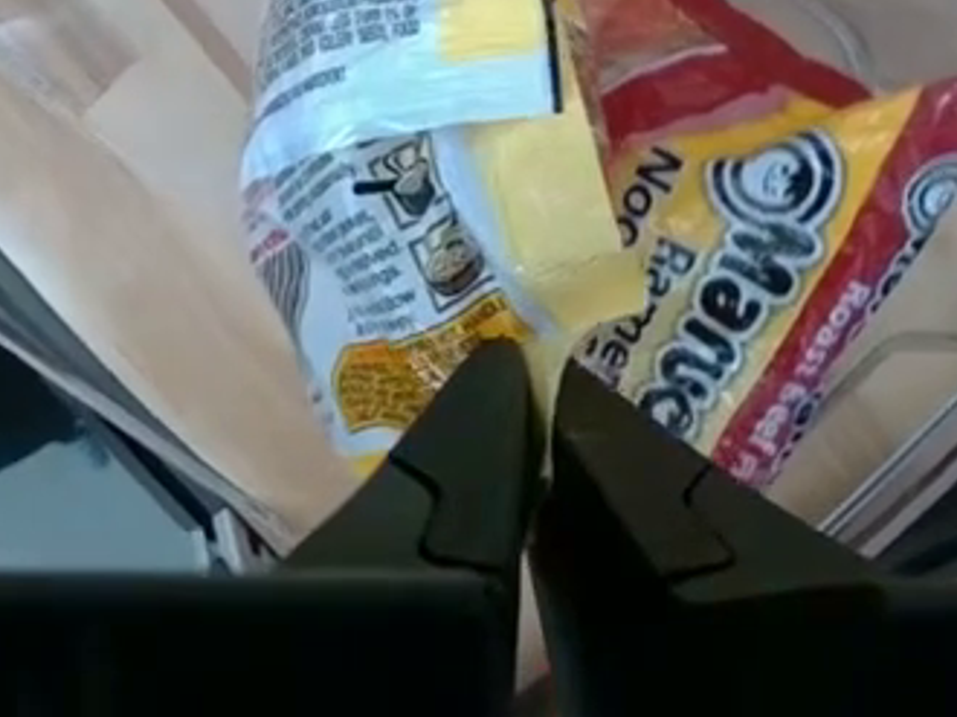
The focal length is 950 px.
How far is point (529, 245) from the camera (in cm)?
11.0
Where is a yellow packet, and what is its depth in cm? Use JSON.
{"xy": [424, 190], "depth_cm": 11.1}
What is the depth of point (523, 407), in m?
0.086
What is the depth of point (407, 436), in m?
0.078
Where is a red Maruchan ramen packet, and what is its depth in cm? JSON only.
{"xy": [778, 207], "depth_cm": 17.1}
